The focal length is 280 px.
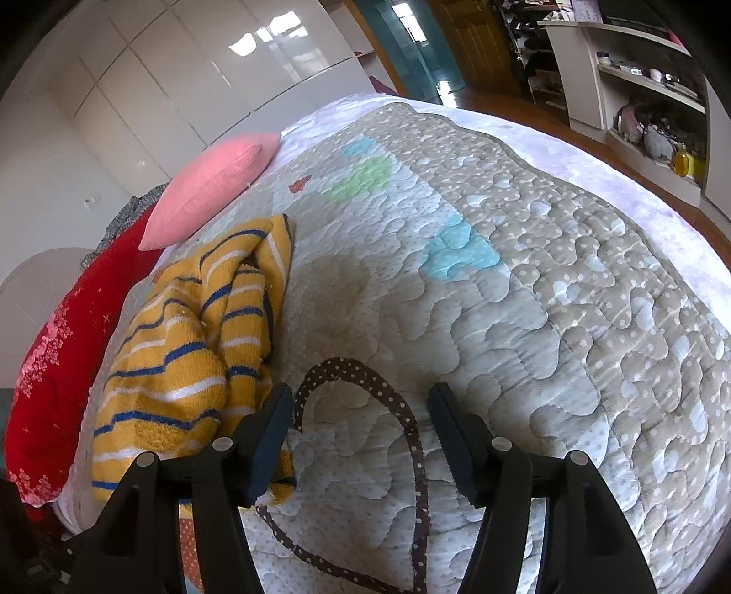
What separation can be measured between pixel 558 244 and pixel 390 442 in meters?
0.135

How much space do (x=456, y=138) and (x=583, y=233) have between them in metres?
0.189

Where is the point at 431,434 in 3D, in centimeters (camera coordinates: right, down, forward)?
(2.9, 4.9, 10.4)

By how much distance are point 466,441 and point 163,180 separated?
2.562m

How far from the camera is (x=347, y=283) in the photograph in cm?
18.5

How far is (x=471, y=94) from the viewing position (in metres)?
1.912

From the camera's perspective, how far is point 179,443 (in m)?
0.099

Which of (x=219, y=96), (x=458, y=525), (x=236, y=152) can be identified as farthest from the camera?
(x=219, y=96)

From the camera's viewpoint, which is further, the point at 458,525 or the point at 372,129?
the point at 372,129

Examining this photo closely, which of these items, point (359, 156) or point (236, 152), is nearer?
point (359, 156)

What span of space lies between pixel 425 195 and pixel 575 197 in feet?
0.381

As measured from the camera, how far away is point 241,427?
8.1 cm

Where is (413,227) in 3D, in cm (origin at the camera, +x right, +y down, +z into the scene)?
(3.7, -6.1, 18.7)

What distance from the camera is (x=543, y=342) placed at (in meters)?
0.102

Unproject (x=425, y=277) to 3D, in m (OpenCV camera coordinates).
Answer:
(0.037, -0.021, 0.156)

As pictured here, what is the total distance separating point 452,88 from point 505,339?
10.867 feet

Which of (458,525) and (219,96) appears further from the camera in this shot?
(219,96)

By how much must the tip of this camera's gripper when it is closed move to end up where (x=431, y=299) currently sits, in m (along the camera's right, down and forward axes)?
(0.036, -0.045, 0.015)

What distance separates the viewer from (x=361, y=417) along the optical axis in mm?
123

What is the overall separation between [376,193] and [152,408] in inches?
9.50

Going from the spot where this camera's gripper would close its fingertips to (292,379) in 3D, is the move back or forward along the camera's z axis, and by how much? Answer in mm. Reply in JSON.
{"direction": "forward", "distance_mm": 29}

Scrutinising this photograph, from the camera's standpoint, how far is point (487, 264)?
5.51 inches

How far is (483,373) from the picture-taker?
0.109 m

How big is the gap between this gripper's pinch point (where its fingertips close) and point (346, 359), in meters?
0.024

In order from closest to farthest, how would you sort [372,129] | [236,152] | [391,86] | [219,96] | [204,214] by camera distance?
[372,129], [236,152], [204,214], [219,96], [391,86]

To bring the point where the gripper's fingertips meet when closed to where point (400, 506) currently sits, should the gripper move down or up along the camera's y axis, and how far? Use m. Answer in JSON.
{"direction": "down", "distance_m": 0.039}

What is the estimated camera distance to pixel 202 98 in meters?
1.320
